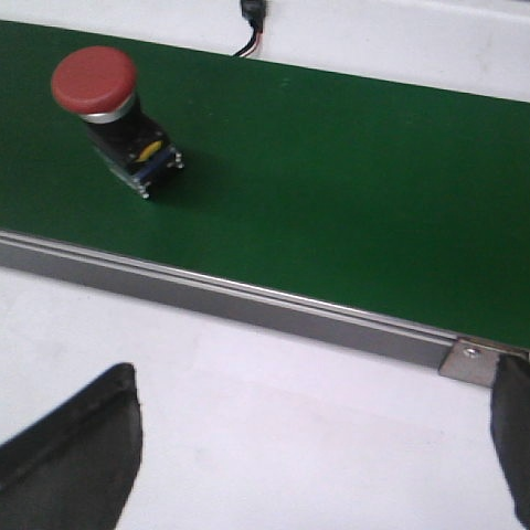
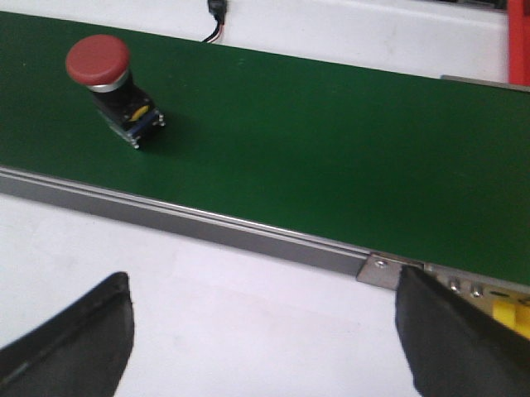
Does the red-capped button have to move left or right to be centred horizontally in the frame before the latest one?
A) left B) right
B)

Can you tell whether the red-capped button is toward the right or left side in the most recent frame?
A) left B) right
A)

